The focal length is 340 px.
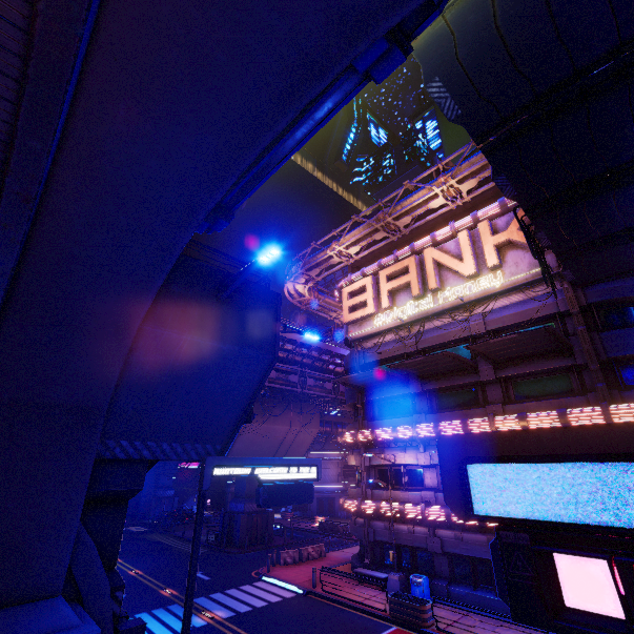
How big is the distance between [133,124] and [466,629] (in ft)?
73.4

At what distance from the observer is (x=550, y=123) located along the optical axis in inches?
367

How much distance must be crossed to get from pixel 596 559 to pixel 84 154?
8522mm

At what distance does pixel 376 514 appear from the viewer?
22.8m

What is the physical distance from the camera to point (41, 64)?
392 cm

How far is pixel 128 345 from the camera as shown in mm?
8769

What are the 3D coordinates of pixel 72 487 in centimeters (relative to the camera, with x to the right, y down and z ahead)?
(-559, 390, 783)

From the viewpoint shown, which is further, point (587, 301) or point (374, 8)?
point (587, 301)

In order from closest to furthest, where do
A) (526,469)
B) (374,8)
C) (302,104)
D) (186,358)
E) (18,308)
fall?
(526,469), (374,8), (302,104), (18,308), (186,358)

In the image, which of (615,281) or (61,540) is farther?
(615,281)

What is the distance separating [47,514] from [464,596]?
20.6 metres

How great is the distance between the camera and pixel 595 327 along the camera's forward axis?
57.1ft

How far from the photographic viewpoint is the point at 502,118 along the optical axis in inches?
363

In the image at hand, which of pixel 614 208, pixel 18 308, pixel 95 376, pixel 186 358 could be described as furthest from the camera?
pixel 614 208

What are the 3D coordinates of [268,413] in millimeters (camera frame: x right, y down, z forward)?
(-4560, 9235, 32132)

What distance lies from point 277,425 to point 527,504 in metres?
34.1

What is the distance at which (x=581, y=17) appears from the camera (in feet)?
23.2

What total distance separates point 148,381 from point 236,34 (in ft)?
30.7

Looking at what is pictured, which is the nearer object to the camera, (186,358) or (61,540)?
(61,540)

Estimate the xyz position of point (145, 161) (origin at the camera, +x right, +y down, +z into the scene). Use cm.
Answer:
(-300, -273, 599)

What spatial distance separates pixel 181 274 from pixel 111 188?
4761 millimetres

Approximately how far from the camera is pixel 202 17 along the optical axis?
4.13m

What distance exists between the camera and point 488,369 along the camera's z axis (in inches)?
799
